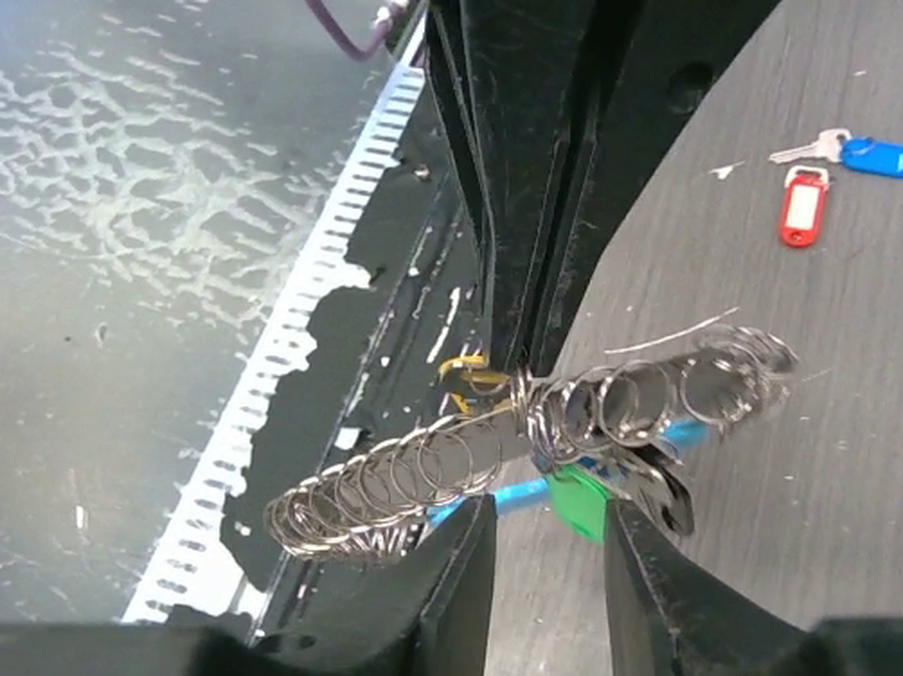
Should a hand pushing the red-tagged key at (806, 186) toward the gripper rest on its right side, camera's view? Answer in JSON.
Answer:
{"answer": "yes"}
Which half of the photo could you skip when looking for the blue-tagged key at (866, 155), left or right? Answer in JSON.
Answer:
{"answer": "left"}
